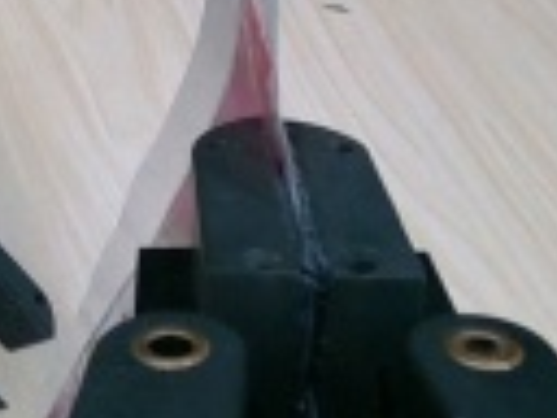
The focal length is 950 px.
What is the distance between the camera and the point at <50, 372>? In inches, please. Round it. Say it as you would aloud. Thirteen inches.
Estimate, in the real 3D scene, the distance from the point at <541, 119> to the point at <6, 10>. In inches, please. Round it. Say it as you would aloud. Eleven inches.
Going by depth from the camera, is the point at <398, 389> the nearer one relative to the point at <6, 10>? Yes.
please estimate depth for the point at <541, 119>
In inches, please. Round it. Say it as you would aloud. Twenty inches.
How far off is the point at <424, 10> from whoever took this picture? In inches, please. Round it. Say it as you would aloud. Twenty-one inches.
